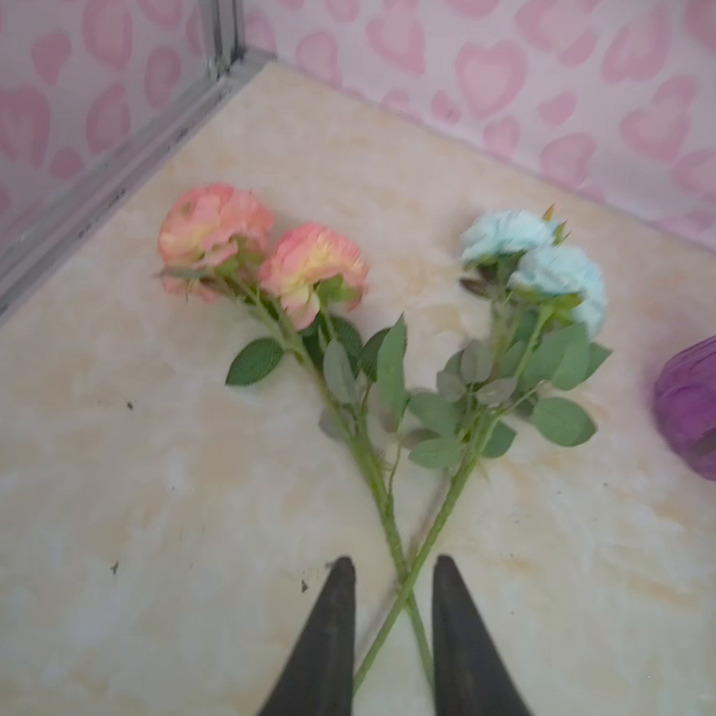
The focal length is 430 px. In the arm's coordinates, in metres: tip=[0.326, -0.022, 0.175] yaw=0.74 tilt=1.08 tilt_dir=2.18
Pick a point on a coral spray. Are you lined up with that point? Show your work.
Coral spray: at (314, 264)
Going straight down, the gripper lands at: (312, 623)
Error right in the image ≈ -0.020 m
Error up in the image ≈ 0.184 m
Image right, in the arm's axes = (cos(yaw), sin(yaw)) = (cos(0.74), sin(0.74)) = (0.738, 0.674)
Image up, in the arm's axes = (-sin(yaw), cos(yaw)) = (-0.674, 0.738)
Move = error right · image right + error up · image up = -0.020 · (0.738, 0.674) + 0.184 · (-0.674, 0.738) = (-0.139, 0.122) m
Target = tip + move = (0.326, -0.022) + (-0.139, 0.122) = (0.187, 0.100) m
Length of the move = √((-0.139)² + 0.122²) = 0.185 m
Lined up (within 0.02 m)? 0.185 ≥ 0.02, so no
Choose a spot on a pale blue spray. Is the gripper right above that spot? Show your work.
Pale blue spray: at (544, 264)
Going straight down, the gripper lands at: (312, 623)
Error right in the image ≈ 0.140 m
Error up in the image ≈ 0.202 m
Image right, in the arm's axes = (cos(yaw), sin(yaw)) = (cos(0.74), sin(0.74)) = (0.738, 0.674)
Image up, in the arm's axes = (-sin(yaw), cos(yaw)) = (-0.674, 0.738)
Move = error right · image right + error up · image up = 0.140 · (0.738, 0.674) + 0.202 · (-0.674, 0.738) = (-0.033, 0.243) m
Target = tip + move = (0.326, -0.022) + (-0.033, 0.243) = (0.293, 0.221) m
Length of the move = √((-0.033)² + 0.243²) = 0.245 m
Lined up (within 0.02 m)? 0.245 ≥ 0.02, so no
